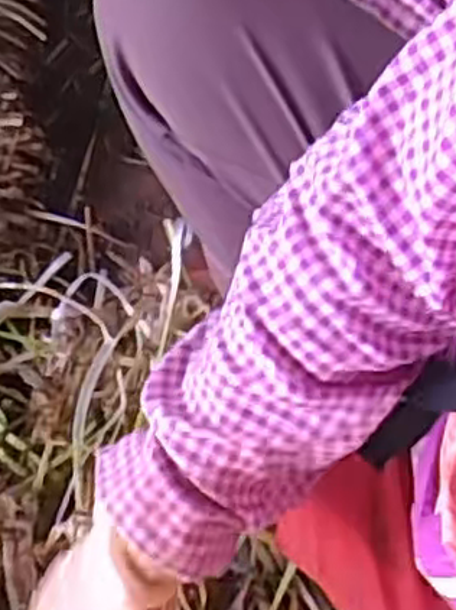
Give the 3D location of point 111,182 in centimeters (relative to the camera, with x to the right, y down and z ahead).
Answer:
(-10.9, -11.4, 86.7)

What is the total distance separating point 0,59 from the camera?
34.17 inches

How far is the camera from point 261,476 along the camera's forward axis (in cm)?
47.6

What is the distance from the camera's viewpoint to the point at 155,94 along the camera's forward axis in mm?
492

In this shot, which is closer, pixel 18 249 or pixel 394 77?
pixel 394 77

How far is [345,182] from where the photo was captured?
39.0 cm

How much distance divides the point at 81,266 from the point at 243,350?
1.407 feet

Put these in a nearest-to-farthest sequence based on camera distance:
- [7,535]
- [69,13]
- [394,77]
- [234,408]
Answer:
[394,77] < [234,408] < [7,535] < [69,13]

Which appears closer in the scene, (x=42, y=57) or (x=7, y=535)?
(x=7, y=535)

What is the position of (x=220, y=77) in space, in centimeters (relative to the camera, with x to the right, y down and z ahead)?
(-0.4, -11.9, 48.2)

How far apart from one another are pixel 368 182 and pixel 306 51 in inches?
4.72

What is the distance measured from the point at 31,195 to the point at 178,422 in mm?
435

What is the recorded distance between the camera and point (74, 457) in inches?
28.22

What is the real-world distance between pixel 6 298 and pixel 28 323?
28 millimetres

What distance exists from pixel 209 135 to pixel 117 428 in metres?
0.304

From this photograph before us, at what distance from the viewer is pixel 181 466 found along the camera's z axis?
18.41 inches

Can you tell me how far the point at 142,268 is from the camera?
0.824 m

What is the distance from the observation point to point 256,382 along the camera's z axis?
1.464 feet

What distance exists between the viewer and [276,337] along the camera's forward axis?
0.438 m

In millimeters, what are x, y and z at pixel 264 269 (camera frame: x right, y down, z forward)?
(17, -17, 440)

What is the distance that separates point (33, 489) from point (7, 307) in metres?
0.169

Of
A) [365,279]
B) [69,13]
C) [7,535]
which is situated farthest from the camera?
[69,13]

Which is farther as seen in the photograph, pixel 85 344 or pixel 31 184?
pixel 31 184
